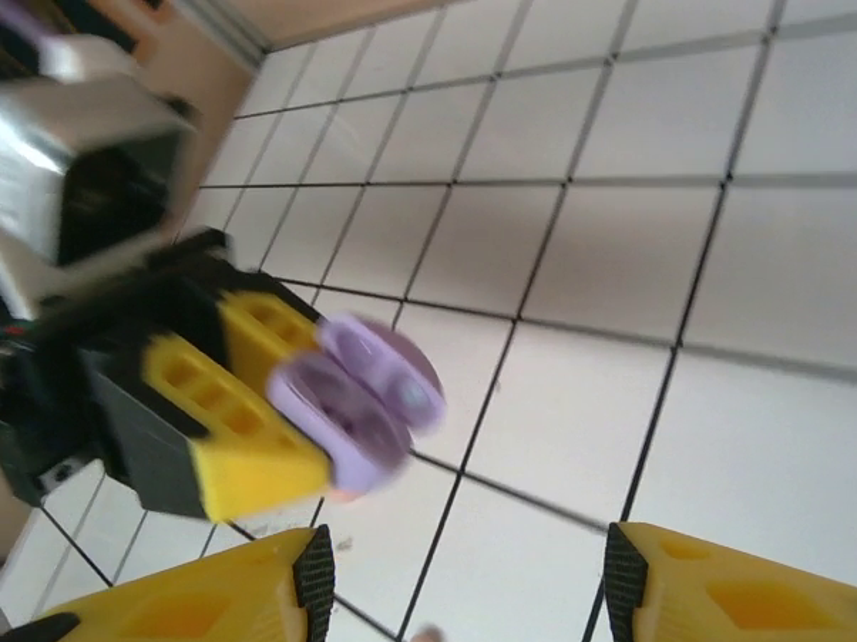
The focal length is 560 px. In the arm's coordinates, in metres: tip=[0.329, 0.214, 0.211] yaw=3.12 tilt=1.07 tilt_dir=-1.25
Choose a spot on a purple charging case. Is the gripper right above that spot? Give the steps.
Purple charging case: at (359, 395)
Where the gripper would land: (707, 615)
Error right in the image ~ -0.061 m
Error up in the image ~ 0.059 m
Image right, in the arm's axes = (cos(yaw), sin(yaw)) = (cos(3.12), sin(3.12)) = (-1.000, 0.022)
Image up, in the arm's axes = (-sin(yaw), cos(yaw)) = (-0.022, -1.000)
Move = error right * image right + error up * image up = -0.061 * (-1.000, 0.022) + 0.059 * (-0.022, -1.000) = (0.060, -0.060) m
Goal = tip + move = (0.329, 0.214) + (0.060, -0.060) = (0.389, 0.154) m
Distance to move = sqrt(0.060**2 + (-0.060)**2) = 0.085 m
Lined up (within 0.02 m)? 0.085 >= 0.02, so no
